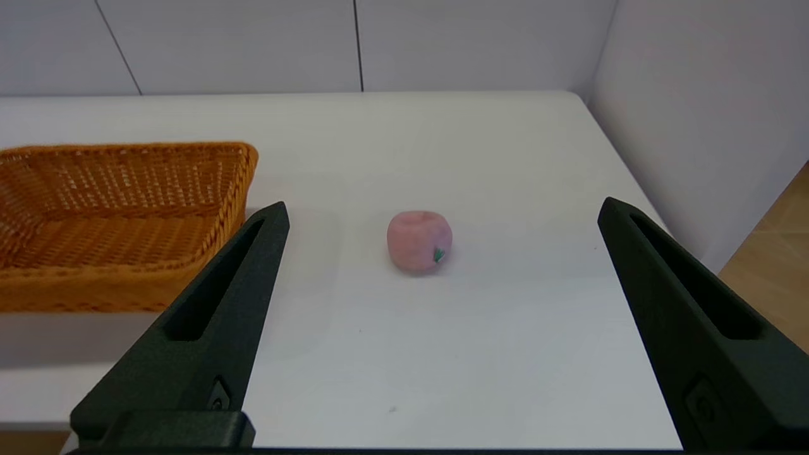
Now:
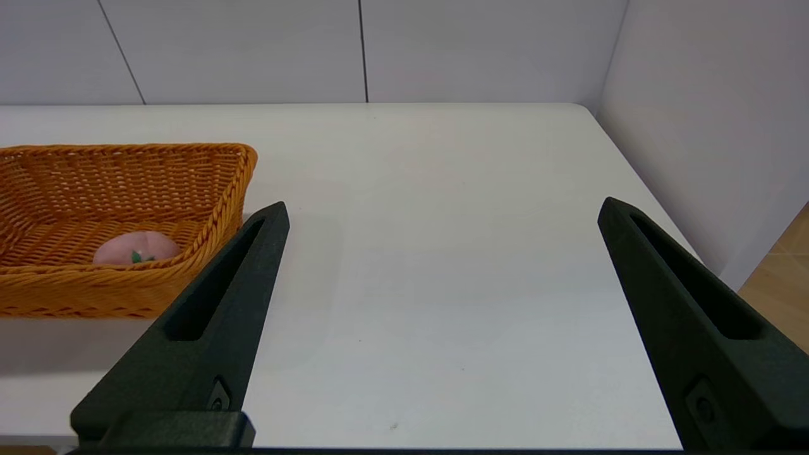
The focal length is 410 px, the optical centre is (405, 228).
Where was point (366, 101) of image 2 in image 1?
[361, 90]
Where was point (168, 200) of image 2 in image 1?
[173, 196]
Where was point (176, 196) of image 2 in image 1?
[180, 192]
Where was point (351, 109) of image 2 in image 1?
[346, 98]
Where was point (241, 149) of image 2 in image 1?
[242, 148]
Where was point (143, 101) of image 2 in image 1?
[139, 91]
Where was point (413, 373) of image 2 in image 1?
[410, 360]
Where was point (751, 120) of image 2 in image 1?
[731, 115]
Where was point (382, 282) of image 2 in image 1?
[380, 274]
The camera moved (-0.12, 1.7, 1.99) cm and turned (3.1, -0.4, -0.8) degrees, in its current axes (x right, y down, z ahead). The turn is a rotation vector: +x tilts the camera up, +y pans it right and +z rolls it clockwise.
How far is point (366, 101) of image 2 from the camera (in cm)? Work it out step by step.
Match in image 1: (361, 90)
Lens distortion: small
Corrected for the turn = (361, 90) rotated by (-3.1, 0.4, 0.8) degrees = (366, 114)
Disparity in y = 114 − 101 = 13 px
Pixels from centre = 114 − 228 = -114 px
Depth = (focal length × move down − pixels from centre × move ahead) / disparity = (410 × 1.7 − (-114) × 1.99) / 13 = (697 − (-226.86)) / 13 = 923.86 / 13 = 71.1 cm
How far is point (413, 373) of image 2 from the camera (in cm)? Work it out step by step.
Match in image 1: (410, 360)
Lens distortion: small
Corrected for the turn = (410, 360) rotated by (-3.1, 0.4, 0.8) degrees = (411, 385)
Disparity in y = 385 − 373 = 12 px
Pixels from centre = 385 − 228 = 157 px
Depth = (focal length × move down − pixels from centre × move ahead) / disparity = (410 × 1.7 − 157 × 1.99) / 12 = (697 − 312.43) / 12 = 384.57 / 12 = 32.0 cm
